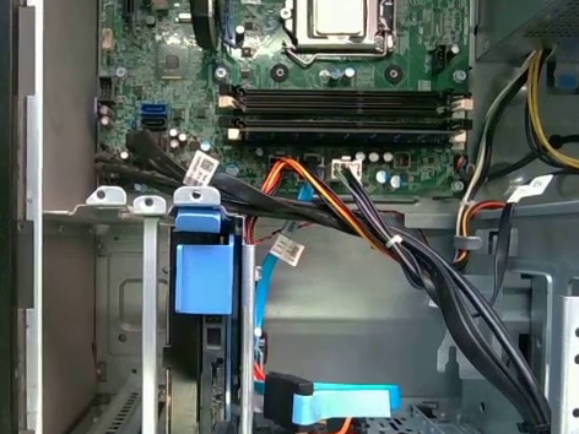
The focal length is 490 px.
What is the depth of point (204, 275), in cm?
18.4
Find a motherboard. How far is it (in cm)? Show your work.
Position in the image: (324, 59)
Edges: (101, 76), (467, 76)
Apparent size = 467 − 101 = 366 px
Real size ≈ 24.1 cm
Depth = focal length × real size / apparent size = 490 × 24.1 / 366 = 32.3 cm
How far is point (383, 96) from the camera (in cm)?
31.5
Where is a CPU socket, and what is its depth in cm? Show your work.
Position in the image: (335, 19)
Edges: (284, 21), (394, 20)
Apparent size = √((394 − 284)² + (21 − 20)²) = 110 px
Real size ≈ 7.3 cm
Depth = focal length × real size / apparent size = 490 × 7.3 / 110 = 32.5 cm
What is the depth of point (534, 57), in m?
0.307
